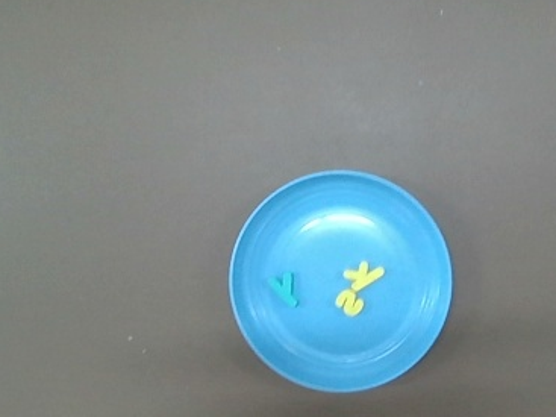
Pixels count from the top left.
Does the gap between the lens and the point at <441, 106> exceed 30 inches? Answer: no
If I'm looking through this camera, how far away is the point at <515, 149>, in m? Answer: ~0.518 meters
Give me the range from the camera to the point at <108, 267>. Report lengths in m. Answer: ~0.571 meters
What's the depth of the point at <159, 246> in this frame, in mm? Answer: ~564 millimeters
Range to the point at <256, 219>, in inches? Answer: ~20.8 inches
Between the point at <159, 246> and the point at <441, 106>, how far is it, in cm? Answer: ~29.0 centimeters
